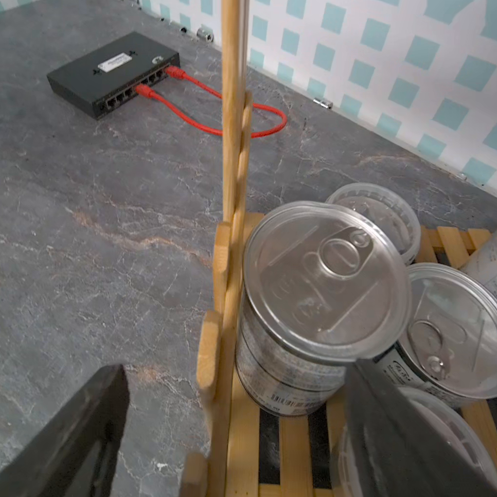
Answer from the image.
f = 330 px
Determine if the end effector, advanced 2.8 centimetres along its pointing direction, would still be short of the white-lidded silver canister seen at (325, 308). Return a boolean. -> True
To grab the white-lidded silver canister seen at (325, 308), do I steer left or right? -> It's right for the white-lidded silver canister seen at (325, 308).
